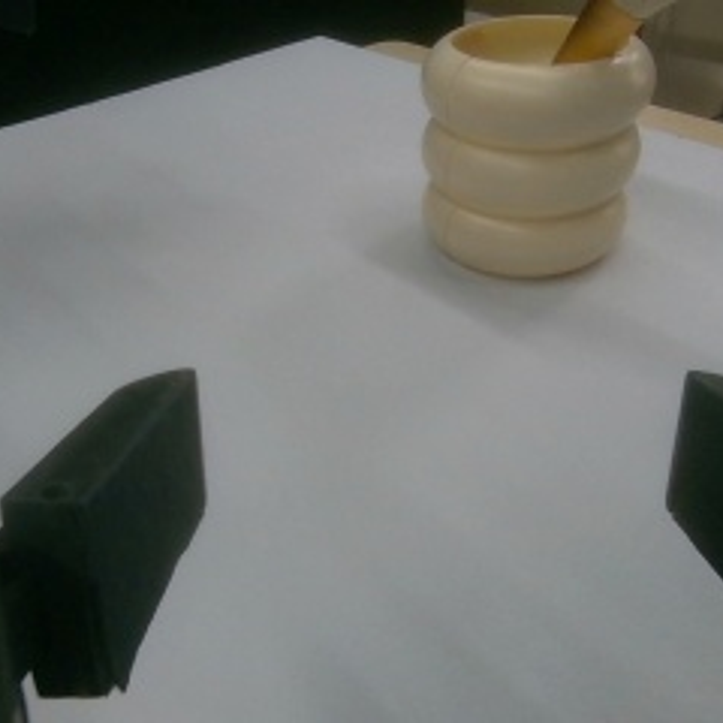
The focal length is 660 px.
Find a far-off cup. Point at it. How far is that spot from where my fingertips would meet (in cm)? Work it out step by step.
Where the fingertips would meet: pixel (427, 399), depth: about 11.2 cm
Far-off cup: pixel (528, 143), depth: about 27.5 cm
Forward = object depth - fingertip depth = 27.5 - 11.2 = 16.3 cm
Right of the fingertips: about 5.6 cm
Down from the fingertips: about -9.8 cm
Straight-line distance = sqrt(forward^2 + right^2 + down^2) = sqrt(16.3^2 + 5.6^2 + (-9.8)^2) = 19.8 cm
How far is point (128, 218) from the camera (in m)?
0.393
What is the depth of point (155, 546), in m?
0.081
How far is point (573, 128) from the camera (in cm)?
27.1
